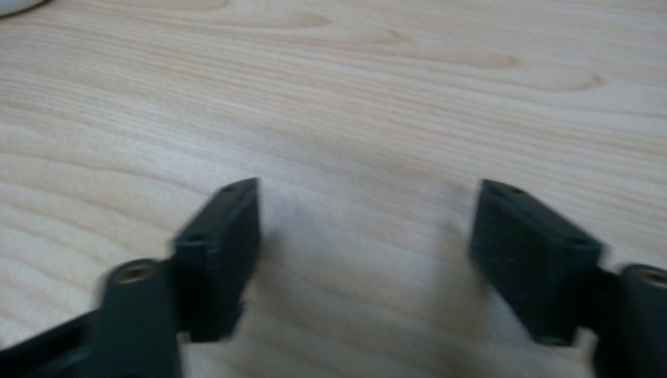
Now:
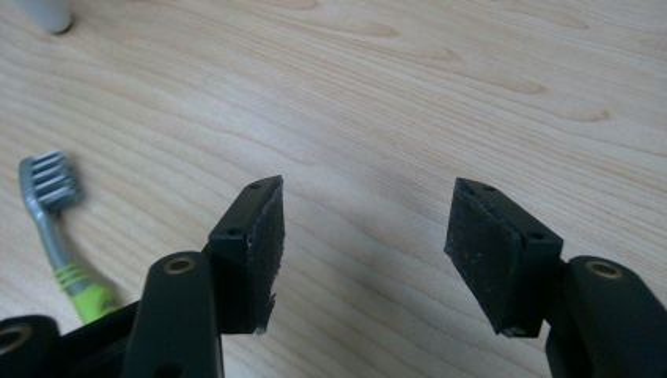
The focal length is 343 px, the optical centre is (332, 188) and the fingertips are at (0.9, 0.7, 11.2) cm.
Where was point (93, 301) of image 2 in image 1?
out of view
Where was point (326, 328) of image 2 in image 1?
out of view
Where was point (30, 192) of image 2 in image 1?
out of view
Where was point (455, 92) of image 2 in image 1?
[409, 78]
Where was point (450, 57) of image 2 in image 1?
[397, 39]
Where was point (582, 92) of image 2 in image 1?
[562, 58]
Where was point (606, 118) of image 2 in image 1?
[598, 84]
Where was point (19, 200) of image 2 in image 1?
out of view
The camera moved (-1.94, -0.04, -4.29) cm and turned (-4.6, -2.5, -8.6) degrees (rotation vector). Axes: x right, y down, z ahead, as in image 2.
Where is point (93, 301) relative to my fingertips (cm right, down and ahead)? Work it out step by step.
Match in image 1: out of view, so can't triangulate
Depth by eye: about 12.4 cm
Right of the camera = (x - centre x) * depth / focal length = (93 - 332) * 12.4 / 343 = -8.6 cm
Down from the camera = (y - centre y) * depth / focal length = (301 - 188) * 12.4 / 343 = 4.1 cm
From the fingertips = (right, down, depth) - fingertips = (-8.6, 4.1, 12.4) - (0.9, 0.7, 11.2) = (-9.5, 3.4, 1.2) cm
Between the fingers? no
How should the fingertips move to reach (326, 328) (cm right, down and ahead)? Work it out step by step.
Match in image 1: out of view, so can't triangulate
Depth by eye: about 13.0 cm
Right of the camera = (x - centre x) * depth / focal length = (326 - 332) * 13.0 / 343 = -0.2 cm
Down from the camera = (y - centre y) * depth / focal length = (328 - 188) * 13.0 / 343 = 5.3 cm
From the fingertips = (right, down, depth) - fingertips = (-0.2, 5.3, 13.0) - (0.9, 0.7, 11.2) = (-1.1, 4.6, 1.8) cm
Between the fingers? no
